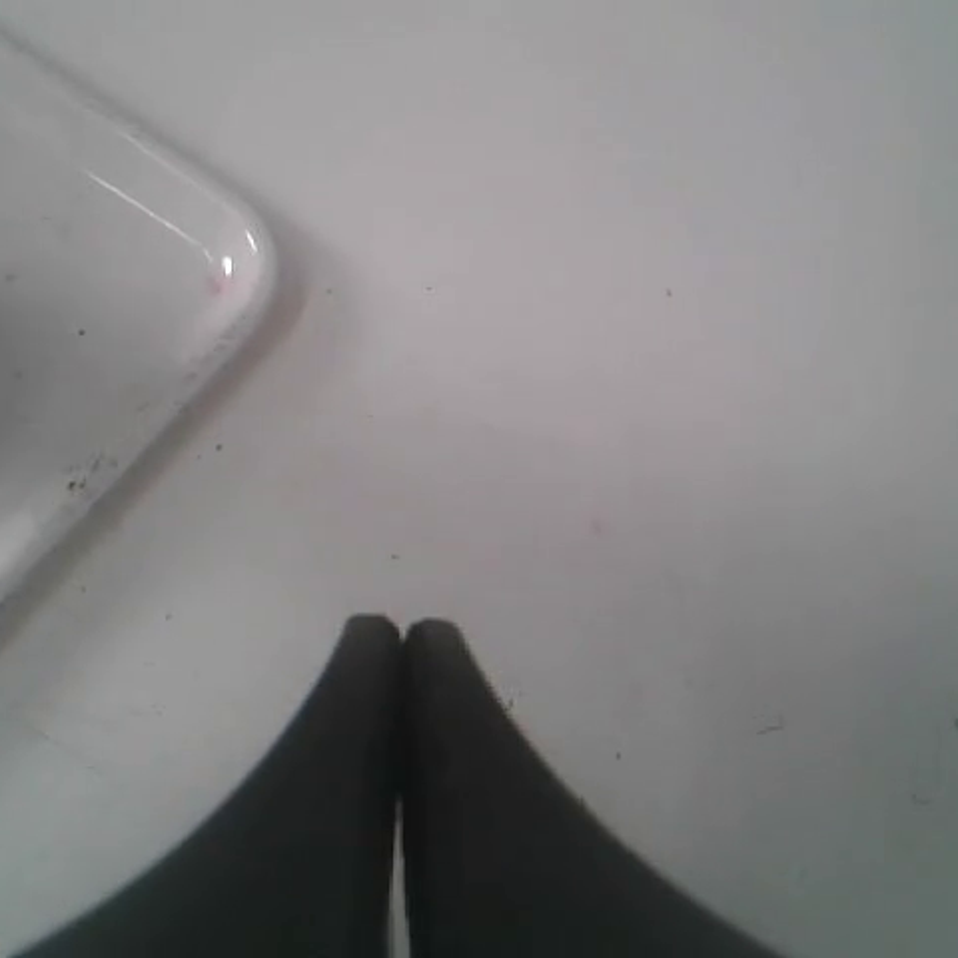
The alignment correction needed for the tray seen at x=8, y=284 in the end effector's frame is 107mm to the left and 16mm up.
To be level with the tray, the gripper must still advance 173mm.
